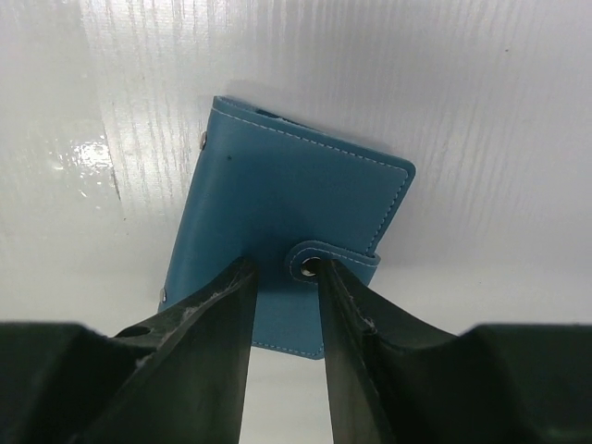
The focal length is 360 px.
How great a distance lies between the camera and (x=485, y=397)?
3.0cm

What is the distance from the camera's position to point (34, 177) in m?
0.146

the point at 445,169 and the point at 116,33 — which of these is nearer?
the point at 116,33

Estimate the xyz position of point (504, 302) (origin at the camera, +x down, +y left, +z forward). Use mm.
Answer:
(50, -130, 223)

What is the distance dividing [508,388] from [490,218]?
176 millimetres

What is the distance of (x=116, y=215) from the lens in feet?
0.519

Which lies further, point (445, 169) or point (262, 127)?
point (445, 169)

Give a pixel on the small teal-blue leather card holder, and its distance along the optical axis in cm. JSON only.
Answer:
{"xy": [287, 203], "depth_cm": 14.2}

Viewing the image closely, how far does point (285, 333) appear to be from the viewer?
0.535 feet

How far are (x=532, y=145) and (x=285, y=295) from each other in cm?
13.3

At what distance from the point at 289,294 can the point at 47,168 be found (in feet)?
0.364

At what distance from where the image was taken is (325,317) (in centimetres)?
12.5

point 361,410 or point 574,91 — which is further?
point 574,91

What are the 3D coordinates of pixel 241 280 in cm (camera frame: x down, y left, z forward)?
(1.8, 1.6, 11.0)

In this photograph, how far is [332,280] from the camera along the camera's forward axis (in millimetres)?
112

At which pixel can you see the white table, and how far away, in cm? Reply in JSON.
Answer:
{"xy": [462, 111], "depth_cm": 15.5}

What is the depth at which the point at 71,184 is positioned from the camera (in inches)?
5.88

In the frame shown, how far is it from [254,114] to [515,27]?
10.9cm

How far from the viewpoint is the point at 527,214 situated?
0.609 feet
